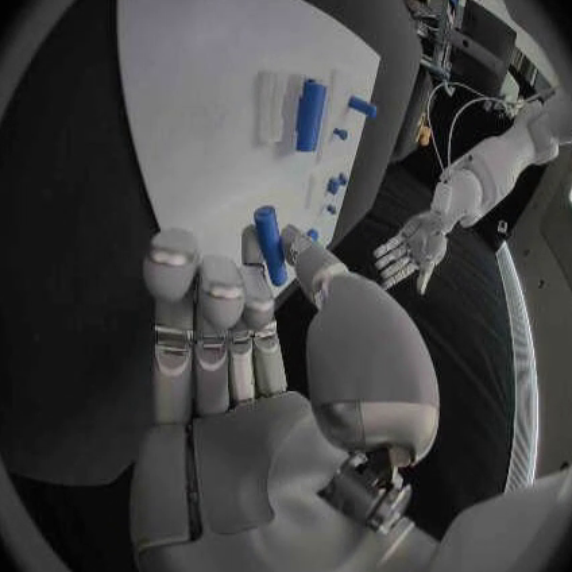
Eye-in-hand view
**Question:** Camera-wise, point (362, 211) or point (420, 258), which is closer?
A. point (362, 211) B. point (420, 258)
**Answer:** B

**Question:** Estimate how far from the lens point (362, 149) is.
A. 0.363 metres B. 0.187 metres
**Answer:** A

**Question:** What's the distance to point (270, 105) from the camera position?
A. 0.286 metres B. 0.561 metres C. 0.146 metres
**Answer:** C

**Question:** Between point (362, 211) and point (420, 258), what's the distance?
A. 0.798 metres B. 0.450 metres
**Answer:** B

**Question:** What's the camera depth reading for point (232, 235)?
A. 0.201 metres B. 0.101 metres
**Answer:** A

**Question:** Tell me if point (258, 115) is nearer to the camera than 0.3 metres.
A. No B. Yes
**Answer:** B

